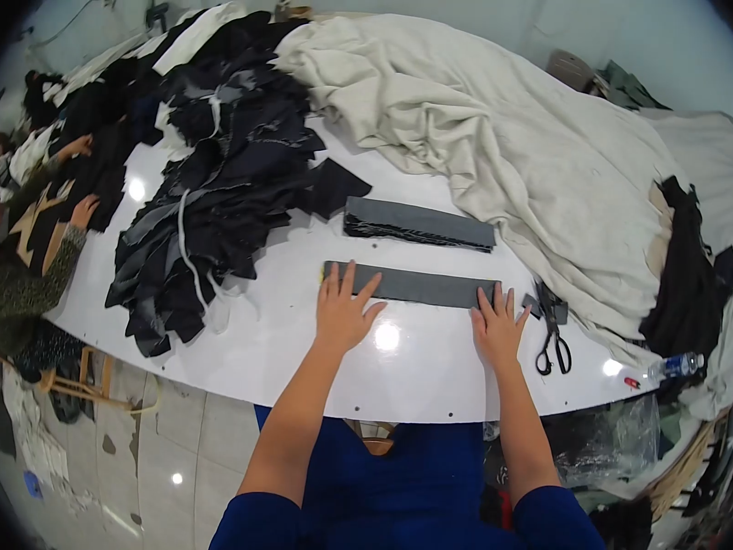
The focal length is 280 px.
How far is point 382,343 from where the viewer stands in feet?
1.573

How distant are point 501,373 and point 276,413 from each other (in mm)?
368

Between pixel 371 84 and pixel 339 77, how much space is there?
0.346 ft

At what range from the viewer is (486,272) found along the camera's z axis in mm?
549

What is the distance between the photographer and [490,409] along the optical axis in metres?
0.448

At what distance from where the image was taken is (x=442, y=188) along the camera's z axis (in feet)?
2.048

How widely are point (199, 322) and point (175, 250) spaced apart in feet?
0.503

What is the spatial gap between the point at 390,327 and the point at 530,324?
1.011ft

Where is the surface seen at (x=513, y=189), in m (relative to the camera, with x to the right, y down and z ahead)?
(0.321, -0.189, 0.539)

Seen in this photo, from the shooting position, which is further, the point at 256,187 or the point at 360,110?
the point at 360,110

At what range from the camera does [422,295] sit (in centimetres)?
52.5

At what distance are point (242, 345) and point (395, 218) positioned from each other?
1.263 ft

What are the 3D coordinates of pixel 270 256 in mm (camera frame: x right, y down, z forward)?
(-189, -37, 535)

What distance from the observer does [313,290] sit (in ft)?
1.695

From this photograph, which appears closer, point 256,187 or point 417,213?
point 256,187

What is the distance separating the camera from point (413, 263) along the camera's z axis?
1.784 feet

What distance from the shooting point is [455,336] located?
1.644 ft

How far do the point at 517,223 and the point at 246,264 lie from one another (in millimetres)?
579

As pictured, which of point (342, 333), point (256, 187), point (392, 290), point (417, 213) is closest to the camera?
point (256, 187)

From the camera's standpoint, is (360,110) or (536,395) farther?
(360,110)

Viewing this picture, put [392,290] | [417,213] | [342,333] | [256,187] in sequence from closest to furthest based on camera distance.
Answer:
[256,187]
[342,333]
[392,290]
[417,213]

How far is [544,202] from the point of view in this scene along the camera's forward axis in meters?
0.537

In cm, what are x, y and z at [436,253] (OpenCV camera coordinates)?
(14.0, -4.3, 55.5)
